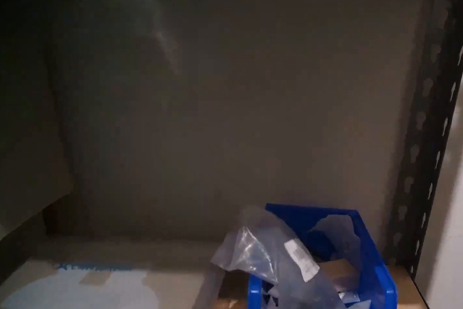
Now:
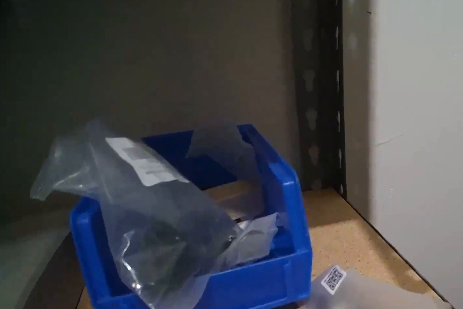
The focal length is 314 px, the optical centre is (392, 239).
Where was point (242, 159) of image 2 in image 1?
[348, 243]
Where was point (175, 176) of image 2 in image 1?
[315, 269]
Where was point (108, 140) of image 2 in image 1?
[285, 244]
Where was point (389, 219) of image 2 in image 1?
[444, 301]
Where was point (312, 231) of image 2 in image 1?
hidden
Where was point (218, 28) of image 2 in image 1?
[349, 132]
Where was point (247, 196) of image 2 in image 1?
[350, 277]
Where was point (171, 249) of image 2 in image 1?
out of view
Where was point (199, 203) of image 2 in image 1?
[327, 290]
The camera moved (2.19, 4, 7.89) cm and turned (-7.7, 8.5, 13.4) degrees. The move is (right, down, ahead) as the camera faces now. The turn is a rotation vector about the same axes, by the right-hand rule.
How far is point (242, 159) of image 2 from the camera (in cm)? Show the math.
In image 1: (348, 243)
Lens distortion: too large to triangulate
Depth ~ 23.9 cm
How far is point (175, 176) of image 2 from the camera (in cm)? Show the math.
In image 1: (315, 269)
Lens distortion: too large to triangulate
Depth ~ 14.8 cm
